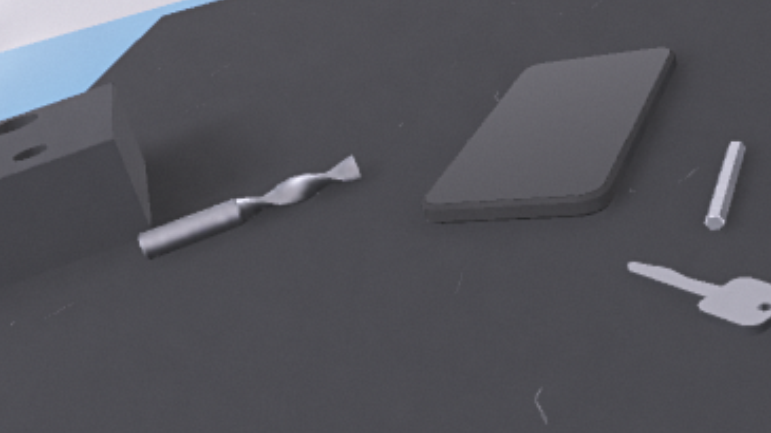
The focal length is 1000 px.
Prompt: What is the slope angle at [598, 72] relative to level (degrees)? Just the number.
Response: 0

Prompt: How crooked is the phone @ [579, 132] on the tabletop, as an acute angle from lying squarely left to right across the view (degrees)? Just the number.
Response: 66

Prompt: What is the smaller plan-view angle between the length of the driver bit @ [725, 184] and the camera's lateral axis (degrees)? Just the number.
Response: 66

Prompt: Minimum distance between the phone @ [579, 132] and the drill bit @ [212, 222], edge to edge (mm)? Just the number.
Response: 45

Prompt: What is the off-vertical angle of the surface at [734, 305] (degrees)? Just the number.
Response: 90

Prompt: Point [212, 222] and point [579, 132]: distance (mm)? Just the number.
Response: 156

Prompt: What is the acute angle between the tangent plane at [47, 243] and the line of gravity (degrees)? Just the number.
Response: 0

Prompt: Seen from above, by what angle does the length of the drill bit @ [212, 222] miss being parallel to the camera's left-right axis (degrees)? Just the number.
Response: 17

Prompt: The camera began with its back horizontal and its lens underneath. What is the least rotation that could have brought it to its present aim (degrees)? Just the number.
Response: 66

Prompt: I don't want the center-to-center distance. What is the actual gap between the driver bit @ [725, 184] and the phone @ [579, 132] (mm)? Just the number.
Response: 34

